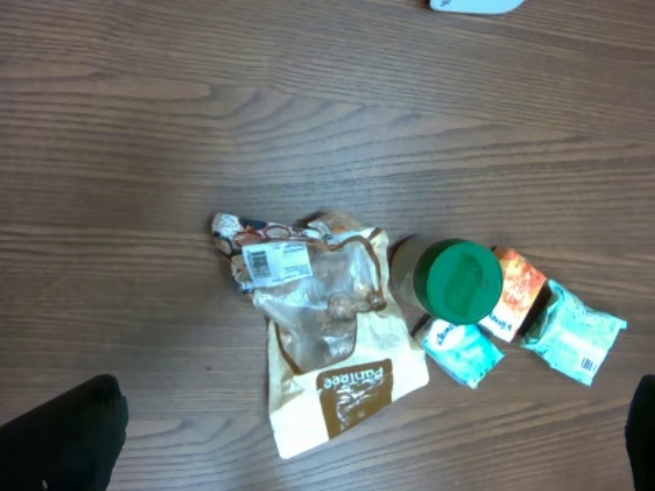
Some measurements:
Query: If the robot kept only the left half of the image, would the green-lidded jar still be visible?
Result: no
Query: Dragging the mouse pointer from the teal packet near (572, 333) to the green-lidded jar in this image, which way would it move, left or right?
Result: left
